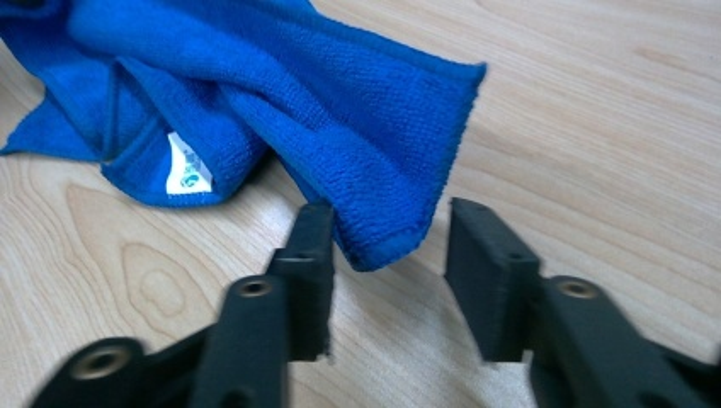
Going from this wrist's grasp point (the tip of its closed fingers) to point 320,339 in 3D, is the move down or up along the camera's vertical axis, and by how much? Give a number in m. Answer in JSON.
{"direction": "down", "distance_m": 0.021}

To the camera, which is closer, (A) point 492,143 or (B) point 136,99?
(A) point 492,143

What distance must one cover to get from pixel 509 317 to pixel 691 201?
11.2cm

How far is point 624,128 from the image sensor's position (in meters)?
0.155

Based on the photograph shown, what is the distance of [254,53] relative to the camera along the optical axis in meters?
0.152

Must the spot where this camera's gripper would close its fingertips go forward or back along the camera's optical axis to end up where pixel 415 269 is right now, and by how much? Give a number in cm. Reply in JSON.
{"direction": "forward", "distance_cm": 2.1}

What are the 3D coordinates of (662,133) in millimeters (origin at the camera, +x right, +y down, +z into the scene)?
(125, -29, 151)

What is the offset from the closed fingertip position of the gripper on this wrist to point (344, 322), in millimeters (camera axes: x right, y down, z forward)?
(-14, 34, 14)

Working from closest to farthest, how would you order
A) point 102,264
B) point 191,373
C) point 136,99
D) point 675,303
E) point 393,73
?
point 191,373 < point 393,73 < point 675,303 < point 102,264 < point 136,99

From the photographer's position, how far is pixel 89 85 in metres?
0.193

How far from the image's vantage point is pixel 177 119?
6.40 inches

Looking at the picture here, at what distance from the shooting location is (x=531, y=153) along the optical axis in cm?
15.4

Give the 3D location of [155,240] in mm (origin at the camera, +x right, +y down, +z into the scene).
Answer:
(-86, 16, 155)

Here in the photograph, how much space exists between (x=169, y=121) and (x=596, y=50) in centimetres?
21.0

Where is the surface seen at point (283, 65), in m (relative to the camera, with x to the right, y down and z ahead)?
(-0.029, -0.053, 0.141)

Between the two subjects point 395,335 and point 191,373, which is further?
point 395,335

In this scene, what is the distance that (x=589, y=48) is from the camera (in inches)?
7.32

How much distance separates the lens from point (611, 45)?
185mm

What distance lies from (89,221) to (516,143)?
19.2 centimetres

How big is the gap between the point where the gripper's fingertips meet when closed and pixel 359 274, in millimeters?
31

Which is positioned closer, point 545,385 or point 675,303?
point 545,385

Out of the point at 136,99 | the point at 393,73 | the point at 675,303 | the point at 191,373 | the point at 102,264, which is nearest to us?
the point at 191,373

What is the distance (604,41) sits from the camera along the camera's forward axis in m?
0.187

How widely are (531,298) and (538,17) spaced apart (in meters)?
0.193

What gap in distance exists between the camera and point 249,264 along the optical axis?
0.143 meters

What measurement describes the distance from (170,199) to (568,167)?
6.58 inches

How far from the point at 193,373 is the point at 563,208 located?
0.133 m
